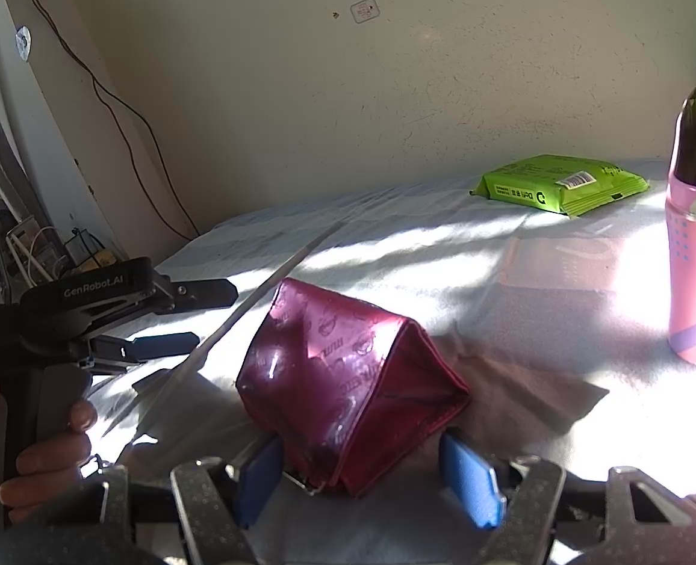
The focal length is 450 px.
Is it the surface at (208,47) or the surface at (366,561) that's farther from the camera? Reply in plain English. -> That would be the surface at (208,47).
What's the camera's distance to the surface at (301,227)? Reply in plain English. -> Maybe 523 mm.
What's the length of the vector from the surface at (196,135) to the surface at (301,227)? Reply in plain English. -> About 340 mm, straight-line.
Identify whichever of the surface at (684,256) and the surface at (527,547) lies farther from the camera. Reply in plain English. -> I'd go with the surface at (684,256).
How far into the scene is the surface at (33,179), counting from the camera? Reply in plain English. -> 911 mm or so.
